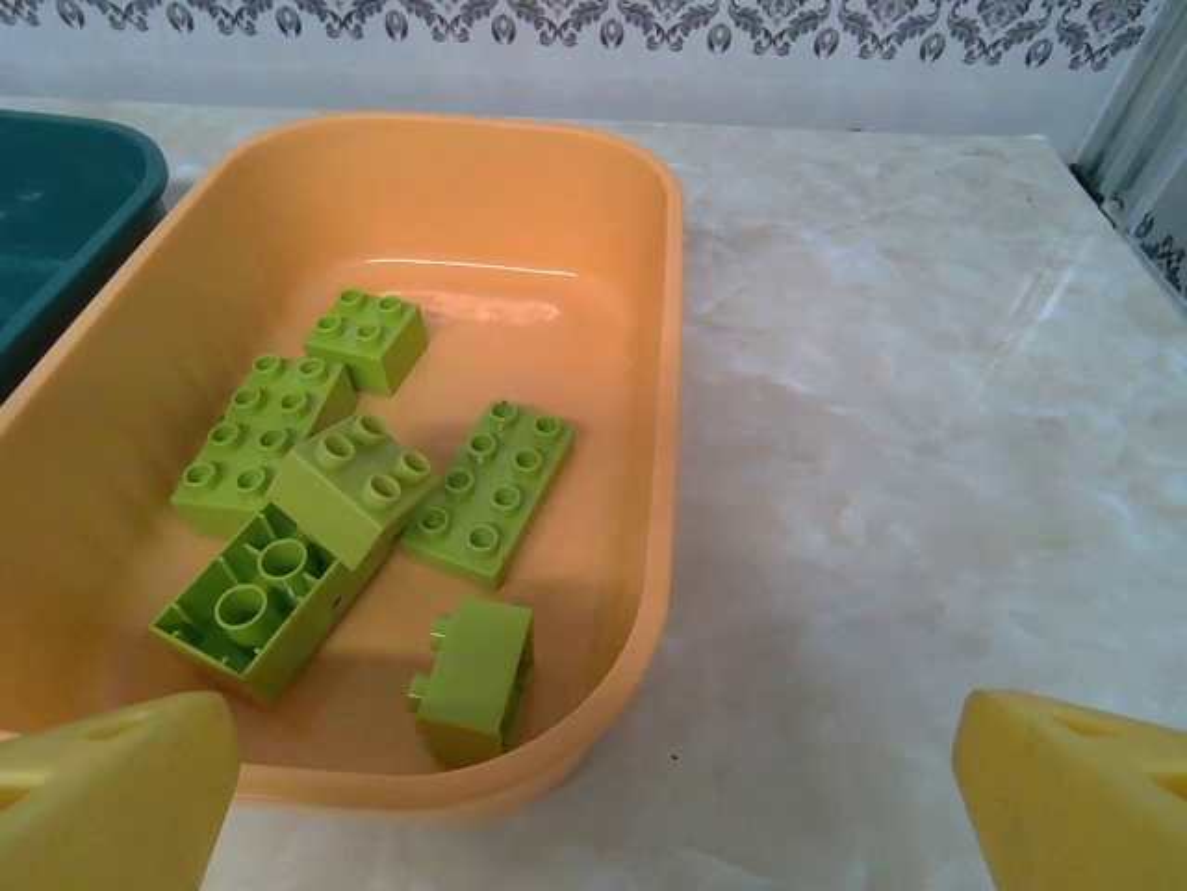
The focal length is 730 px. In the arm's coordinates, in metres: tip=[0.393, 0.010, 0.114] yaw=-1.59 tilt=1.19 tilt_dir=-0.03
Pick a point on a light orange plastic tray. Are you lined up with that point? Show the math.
Light orange plastic tray: pixel (668, 372)
Where the gripper would land, going straight down: below the picture
Offset right in the picture ≈ 0.019 m
Offset up in the picture ≈ 0.104 m
Picture right, in the arm's axes = (cos(yaw), sin(yaw)) = (cos(-1.59), sin(-1.59)) = (-0.019, -1.000)
Picture up, in the arm's axes = (-sin(yaw), cos(yaw)) = (1.000, -0.019)
Move = offset right * picture right + offset up * picture up = 0.019 * (-0.019, -1.000) + 0.104 * (1.000, -0.019) = (0.104, -0.021) m
Target = tip + move = (0.393, 0.010) + (0.104, -0.021) = (0.497, -0.011) m
Length of the move = sqrt(0.104^2 + (-0.021)^2) = 0.106 m
Lined up (within 0.02 m)? 0.106 >= 0.02, so no
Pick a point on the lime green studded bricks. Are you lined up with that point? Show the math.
Lime green studded bricks: pixel (486, 487)
Where the gripper would land, going straight down: below the picture
Offset right in the picture ≈ -0.032 m
Offset up in the picture ≈ 0.111 m
Picture right, in the arm's axes = (cos(yaw), sin(yaw)) = (cos(-1.59), sin(-1.59)) = (-0.019, -1.000)
Picture up, in the arm's axes = (-sin(yaw), cos(yaw)) = (1.000, -0.019)
Move = offset right * picture right + offset up * picture up = -0.032 * (-0.019, -1.000) + 0.111 * (1.000, -0.019) = (0.112, 0.030) m
Target = tip + move = (0.393, 0.010) + (0.112, 0.030) = (0.505, 0.040) m
Length of the move = sqrt(0.112^2 + 0.030^2) = 0.116 m
Lined up (within 0.02 m)? 0.116 >= 0.02, so no
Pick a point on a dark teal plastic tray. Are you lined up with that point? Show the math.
Dark teal plastic tray: pixel (56, 206)
Where the gripper would land, going straight down: below the picture
Offset right in the picture ≈ -0.211 m
Offset up in the picture ≈ 0.230 m
Picture right, in the arm's axes = (cos(yaw), sin(yaw)) = (cos(-1.59), sin(-1.59)) = (-0.019, -1.000)
Picture up, in the arm's axes = (-sin(yaw), cos(yaw)) = (1.000, -0.019)
Move = offset right * picture right + offset up * picture up = -0.211 * (-0.019, -1.000) + 0.230 * (1.000, -0.019) = (0.234, 0.207) m
Target = tip + move = (0.393, 0.010) + (0.234, 0.207) = (0.627, 0.217) m
Length of the move = sqrt(0.234^2 + 0.207^2) = 0.312 m
Lined up (within 0.02 m)? 0.312 >= 0.02, so no
